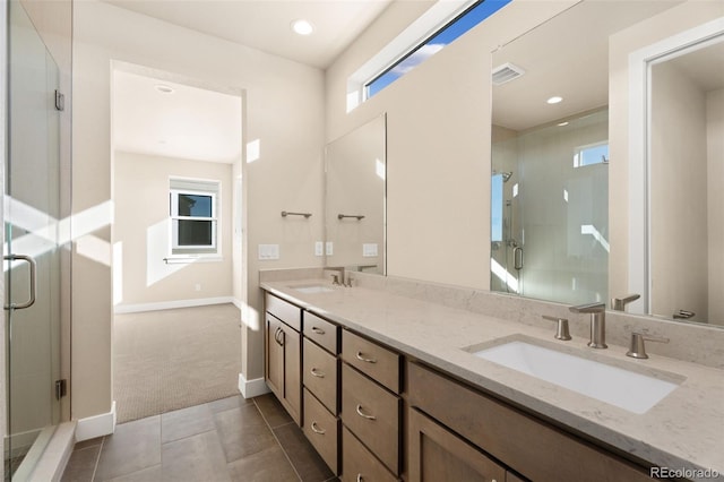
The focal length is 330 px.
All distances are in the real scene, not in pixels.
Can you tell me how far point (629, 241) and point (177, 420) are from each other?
266 centimetres

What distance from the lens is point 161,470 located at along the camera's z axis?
1718 mm

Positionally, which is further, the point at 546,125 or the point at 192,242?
the point at 192,242

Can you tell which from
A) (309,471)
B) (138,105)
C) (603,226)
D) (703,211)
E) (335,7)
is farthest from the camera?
(138,105)

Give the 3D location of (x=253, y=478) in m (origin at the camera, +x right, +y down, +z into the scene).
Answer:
(-0.54, 1.19, 1.66)

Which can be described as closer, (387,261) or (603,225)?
(603,225)

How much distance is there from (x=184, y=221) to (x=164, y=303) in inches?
57.2

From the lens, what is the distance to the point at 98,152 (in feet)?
6.73

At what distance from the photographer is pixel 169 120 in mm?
3982

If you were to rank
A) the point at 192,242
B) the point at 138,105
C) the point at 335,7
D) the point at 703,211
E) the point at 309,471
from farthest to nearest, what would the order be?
1. the point at 192,242
2. the point at 138,105
3. the point at 335,7
4. the point at 309,471
5. the point at 703,211

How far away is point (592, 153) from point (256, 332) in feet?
7.85

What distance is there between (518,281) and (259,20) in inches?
91.4

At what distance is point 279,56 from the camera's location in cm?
267

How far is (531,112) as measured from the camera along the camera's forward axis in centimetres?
140

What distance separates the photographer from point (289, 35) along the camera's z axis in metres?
2.41

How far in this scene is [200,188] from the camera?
19.6 feet

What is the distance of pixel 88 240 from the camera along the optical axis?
203cm

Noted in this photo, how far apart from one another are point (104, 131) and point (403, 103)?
1.88 m

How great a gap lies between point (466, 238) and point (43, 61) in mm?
2357

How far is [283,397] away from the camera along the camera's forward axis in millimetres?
2127

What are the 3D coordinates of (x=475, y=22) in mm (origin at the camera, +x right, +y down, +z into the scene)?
(571, -1099, 1657)

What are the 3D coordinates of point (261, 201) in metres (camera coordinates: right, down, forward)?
(-0.79, -0.31, 2.60)

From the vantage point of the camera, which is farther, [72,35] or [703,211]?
[72,35]
